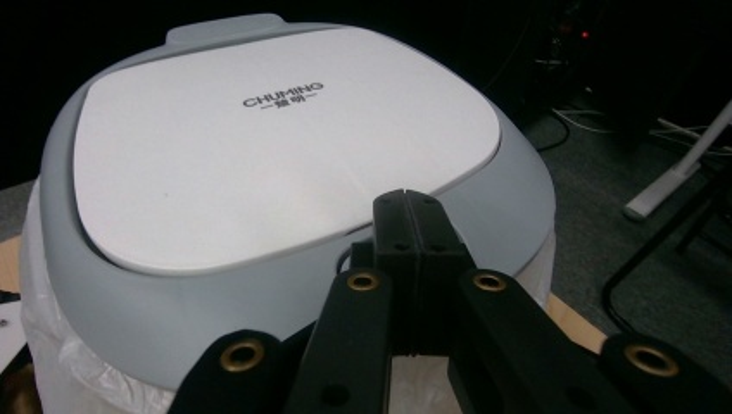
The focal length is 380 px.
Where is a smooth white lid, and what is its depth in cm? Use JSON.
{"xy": [220, 183], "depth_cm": 13.0}
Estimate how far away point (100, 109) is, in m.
0.158
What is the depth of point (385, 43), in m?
0.208
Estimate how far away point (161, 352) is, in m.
0.095
